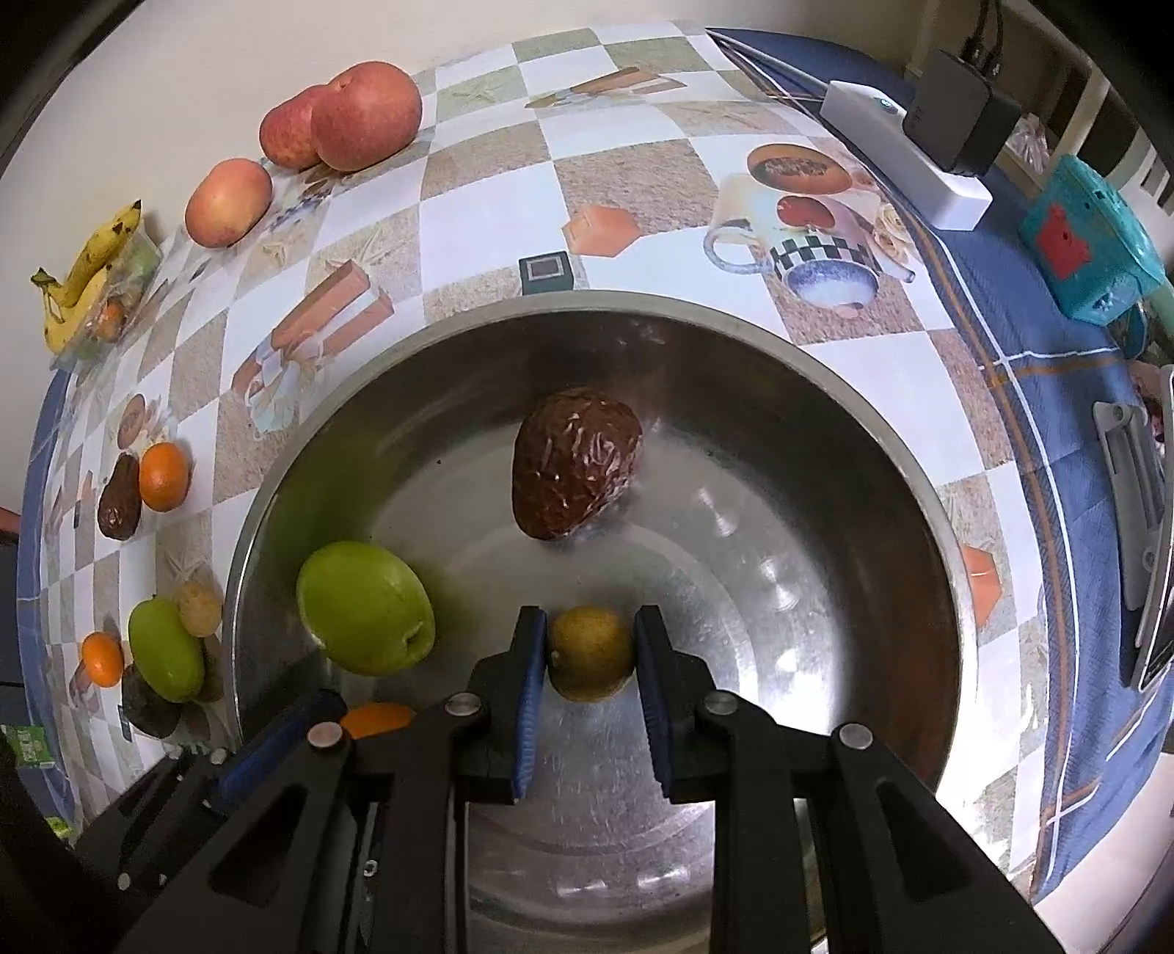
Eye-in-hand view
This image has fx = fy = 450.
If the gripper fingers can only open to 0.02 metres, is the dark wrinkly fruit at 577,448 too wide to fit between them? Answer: yes
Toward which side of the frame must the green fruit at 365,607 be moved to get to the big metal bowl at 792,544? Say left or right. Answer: right
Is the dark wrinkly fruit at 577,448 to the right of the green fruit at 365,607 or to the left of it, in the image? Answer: right
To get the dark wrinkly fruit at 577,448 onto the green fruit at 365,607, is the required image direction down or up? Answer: down
